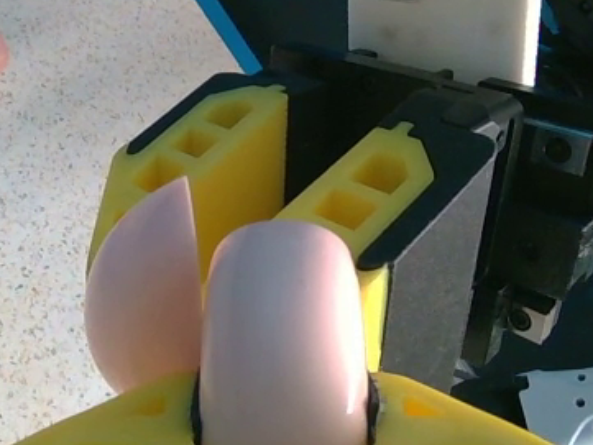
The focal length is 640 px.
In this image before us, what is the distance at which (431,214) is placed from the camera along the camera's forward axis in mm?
112

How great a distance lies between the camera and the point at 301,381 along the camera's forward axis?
0.070 meters

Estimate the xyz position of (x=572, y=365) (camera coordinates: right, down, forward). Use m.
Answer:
(0.338, 0.174, 0.805)

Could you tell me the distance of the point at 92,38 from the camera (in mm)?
464

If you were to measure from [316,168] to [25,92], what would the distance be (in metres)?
0.287

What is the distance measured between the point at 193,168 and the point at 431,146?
0.162 ft

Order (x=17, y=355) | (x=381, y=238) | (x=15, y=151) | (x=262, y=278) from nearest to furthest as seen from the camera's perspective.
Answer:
(x=262, y=278)
(x=381, y=238)
(x=17, y=355)
(x=15, y=151)

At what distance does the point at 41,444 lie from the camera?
71mm

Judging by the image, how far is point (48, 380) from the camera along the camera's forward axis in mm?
324

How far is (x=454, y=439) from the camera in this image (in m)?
0.073

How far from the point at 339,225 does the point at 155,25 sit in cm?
48.3

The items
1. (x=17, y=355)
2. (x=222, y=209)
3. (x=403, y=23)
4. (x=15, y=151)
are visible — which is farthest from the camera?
(x=15, y=151)

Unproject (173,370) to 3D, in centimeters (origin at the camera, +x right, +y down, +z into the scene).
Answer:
(-2.0, 2.4, 10.4)

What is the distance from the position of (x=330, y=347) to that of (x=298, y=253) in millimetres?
12

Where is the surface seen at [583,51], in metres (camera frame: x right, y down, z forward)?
(0.086, -0.051, 0.190)

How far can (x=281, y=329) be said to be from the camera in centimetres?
7.2

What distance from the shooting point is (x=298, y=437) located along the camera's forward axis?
0.070 m

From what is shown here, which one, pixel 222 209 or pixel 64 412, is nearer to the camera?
pixel 222 209

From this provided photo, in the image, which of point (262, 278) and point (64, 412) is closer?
point (262, 278)

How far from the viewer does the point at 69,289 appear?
0.358m

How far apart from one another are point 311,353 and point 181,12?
576mm

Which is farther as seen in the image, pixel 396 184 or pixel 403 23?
pixel 403 23
